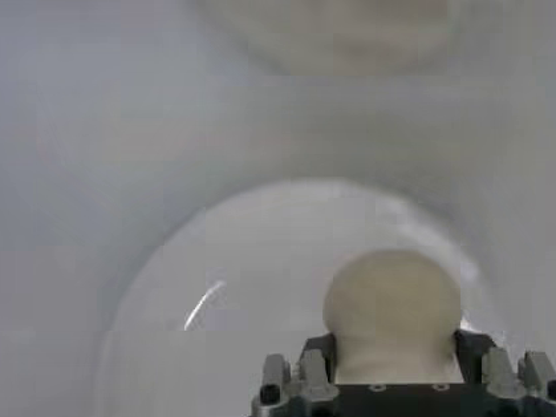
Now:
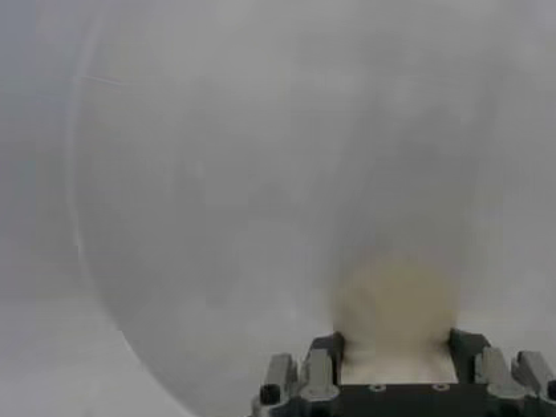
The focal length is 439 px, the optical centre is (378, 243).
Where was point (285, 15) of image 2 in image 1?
[231, 286]
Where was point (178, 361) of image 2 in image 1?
out of view
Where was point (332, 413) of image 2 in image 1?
on the gripper
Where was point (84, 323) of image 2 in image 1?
out of view
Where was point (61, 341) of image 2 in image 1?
out of view
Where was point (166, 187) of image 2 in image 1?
out of view
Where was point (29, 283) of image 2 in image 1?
out of view
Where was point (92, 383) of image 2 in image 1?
out of view
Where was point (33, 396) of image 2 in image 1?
out of view
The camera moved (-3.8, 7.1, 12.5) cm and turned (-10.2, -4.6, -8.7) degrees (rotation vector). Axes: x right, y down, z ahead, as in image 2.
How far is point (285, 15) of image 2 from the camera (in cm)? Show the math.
In image 1: (231, 286)
Lens distortion: small
Without the rotation = (231, 286) rotated by (10.2, 4.6, 8.7) degrees = (270, 188)
Parallax in y = 188 - 15 = 173 px
Pixels from centre = 188 - 243 = -55 px
Depth = (focal length * move down - pixels from centre * move ahead) / parallax = (439 * 7.1 - (-55) * 12.5) / 173 = (3116.9 - (-687.5)) / 173 = 3804.4 / 173 = 22.0 cm
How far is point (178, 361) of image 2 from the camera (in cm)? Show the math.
In image 1: out of view, so can't triangulate
Depth: about 22.1 cm
